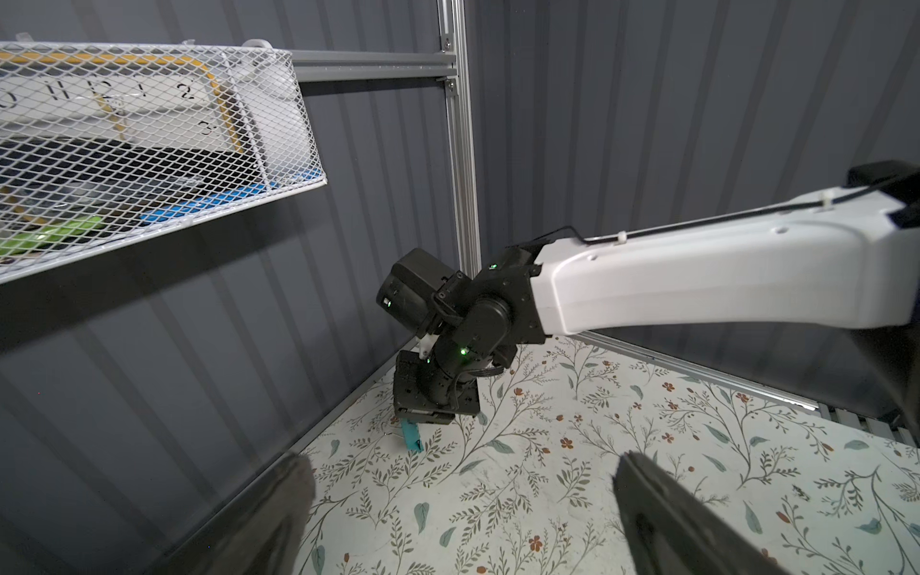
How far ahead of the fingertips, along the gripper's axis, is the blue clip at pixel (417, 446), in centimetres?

24 centimetres

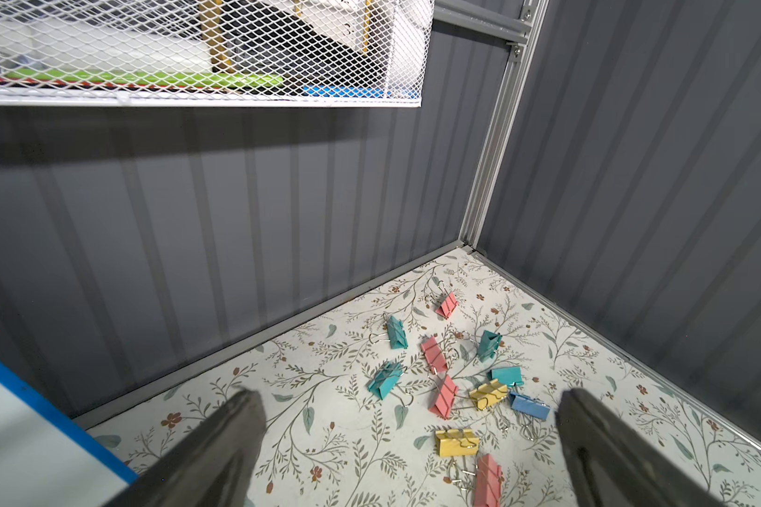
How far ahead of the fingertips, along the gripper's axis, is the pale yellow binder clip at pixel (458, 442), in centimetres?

17 centimetres

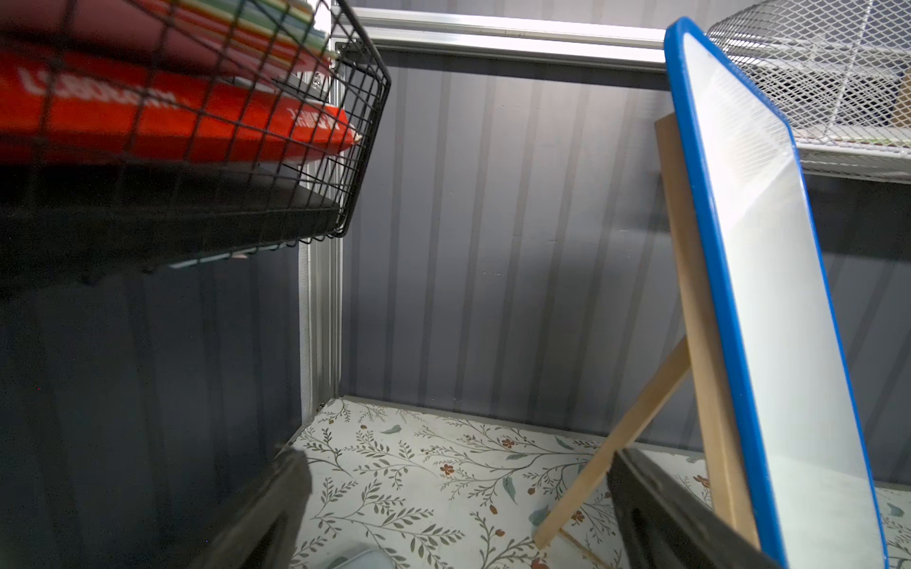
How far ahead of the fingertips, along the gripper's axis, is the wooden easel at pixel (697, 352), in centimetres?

3 centimetres

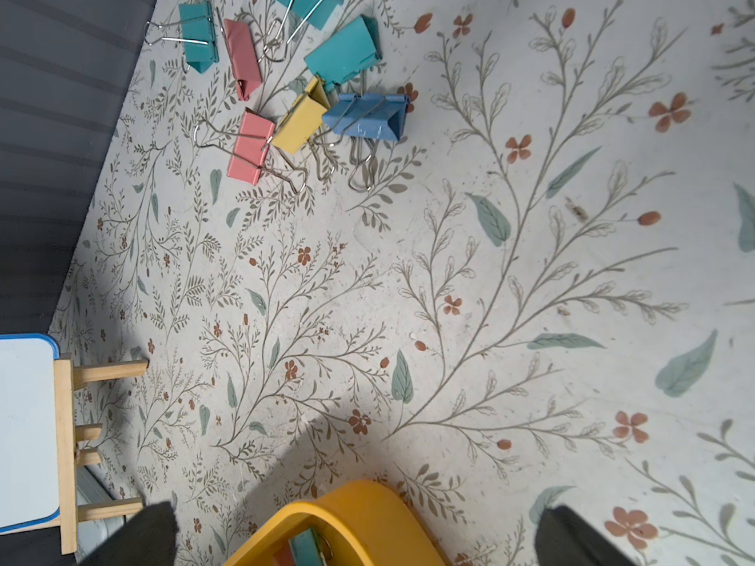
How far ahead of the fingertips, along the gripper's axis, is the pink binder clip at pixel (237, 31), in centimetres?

31 centimetres

